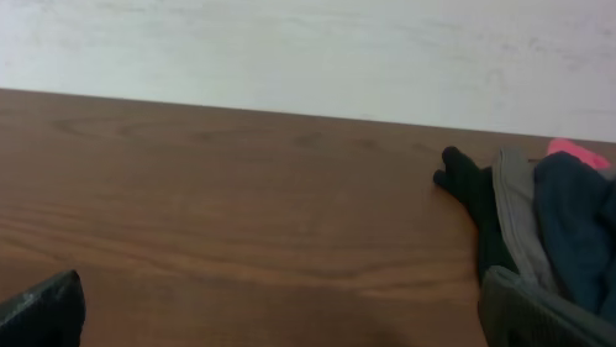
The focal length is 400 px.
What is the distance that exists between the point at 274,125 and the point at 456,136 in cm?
26.5

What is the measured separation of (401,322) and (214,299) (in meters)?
0.142

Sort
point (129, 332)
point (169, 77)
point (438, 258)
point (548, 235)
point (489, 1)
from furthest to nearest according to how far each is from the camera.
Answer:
1. point (169, 77)
2. point (489, 1)
3. point (438, 258)
4. point (548, 235)
5. point (129, 332)

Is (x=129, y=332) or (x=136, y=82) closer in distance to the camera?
(x=129, y=332)

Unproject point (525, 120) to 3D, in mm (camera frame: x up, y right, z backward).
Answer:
(80, 322, -616)

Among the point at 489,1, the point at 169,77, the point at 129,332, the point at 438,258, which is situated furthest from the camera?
the point at 169,77

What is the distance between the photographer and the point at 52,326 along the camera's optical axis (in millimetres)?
81

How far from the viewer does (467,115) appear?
61.3 cm

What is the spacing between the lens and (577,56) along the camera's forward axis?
568 millimetres

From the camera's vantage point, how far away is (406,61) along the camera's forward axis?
570 millimetres

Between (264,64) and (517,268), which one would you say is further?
(264,64)

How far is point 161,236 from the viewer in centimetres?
35.6

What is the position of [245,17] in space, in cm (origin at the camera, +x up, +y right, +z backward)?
(21.4, -8.7, -53.6)

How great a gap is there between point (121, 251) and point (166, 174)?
0.124 metres

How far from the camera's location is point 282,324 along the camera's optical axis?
11.57 inches

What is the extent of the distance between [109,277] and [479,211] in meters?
0.349

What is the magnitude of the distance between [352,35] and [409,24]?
3.02 inches

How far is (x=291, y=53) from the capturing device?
0.563 meters

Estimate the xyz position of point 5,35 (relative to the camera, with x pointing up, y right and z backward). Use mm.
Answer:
(204, -447, -547)

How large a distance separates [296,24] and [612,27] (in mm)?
419

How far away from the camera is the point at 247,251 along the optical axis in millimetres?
352

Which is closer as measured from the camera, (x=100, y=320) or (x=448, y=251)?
(x=100, y=320)

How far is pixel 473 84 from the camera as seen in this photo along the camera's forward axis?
0.588m
